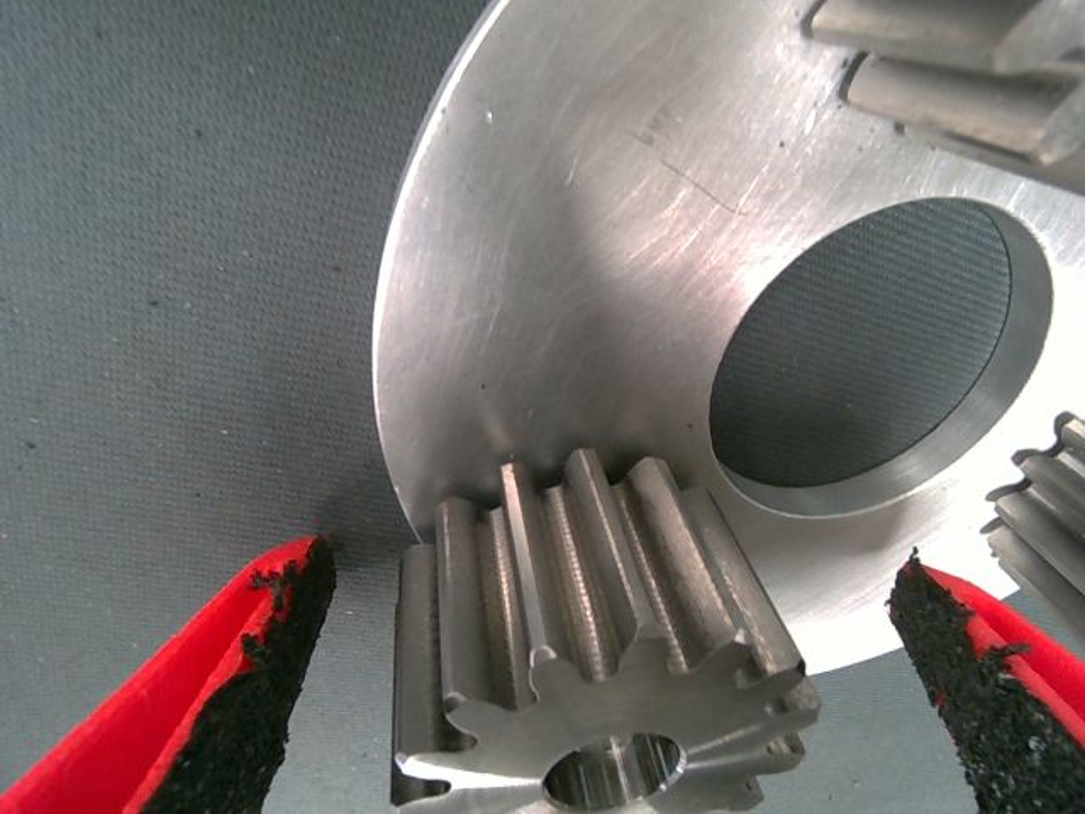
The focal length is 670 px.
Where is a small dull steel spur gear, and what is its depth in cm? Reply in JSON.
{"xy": [597, 657], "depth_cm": 6.9}
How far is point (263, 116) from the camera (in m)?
0.067
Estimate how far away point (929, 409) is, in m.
0.107
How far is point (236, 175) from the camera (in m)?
0.069
